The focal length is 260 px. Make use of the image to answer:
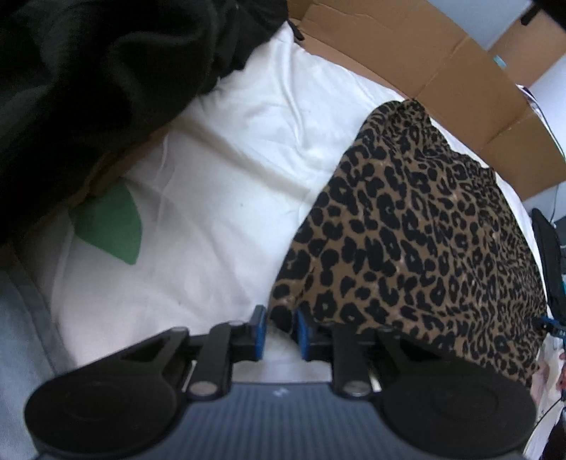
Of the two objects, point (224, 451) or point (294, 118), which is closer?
point (224, 451)

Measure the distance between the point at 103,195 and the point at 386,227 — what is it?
21.2 centimetres

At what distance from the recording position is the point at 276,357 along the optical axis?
15.0 cm

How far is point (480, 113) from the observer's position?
394 millimetres

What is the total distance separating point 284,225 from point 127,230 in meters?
0.107

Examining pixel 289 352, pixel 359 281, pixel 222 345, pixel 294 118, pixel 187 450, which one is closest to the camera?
pixel 187 450

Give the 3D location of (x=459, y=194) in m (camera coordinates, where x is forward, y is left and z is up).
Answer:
(0.265, -0.220, 0.062)

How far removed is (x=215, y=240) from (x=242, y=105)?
13.2 cm

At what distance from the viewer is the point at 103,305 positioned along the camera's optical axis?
0.393 feet

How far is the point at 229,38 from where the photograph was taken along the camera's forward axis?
0.171m

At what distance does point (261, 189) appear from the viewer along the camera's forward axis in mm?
192

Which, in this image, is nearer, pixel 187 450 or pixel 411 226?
pixel 187 450

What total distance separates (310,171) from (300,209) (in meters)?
0.043

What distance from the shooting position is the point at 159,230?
0.480 feet

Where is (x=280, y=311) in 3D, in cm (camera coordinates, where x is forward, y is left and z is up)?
(14.5, 0.1, -3.8)

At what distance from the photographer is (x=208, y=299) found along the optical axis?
0.482 feet

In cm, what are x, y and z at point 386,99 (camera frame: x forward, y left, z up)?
(33.4, -16.0, 22.2)

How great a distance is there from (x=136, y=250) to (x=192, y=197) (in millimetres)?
51

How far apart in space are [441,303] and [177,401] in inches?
9.33

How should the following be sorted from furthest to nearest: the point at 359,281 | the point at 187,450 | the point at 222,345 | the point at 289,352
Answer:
1. the point at 359,281
2. the point at 289,352
3. the point at 222,345
4. the point at 187,450

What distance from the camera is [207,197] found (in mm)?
171

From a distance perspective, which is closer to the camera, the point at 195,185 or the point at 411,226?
the point at 195,185

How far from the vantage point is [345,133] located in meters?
0.257
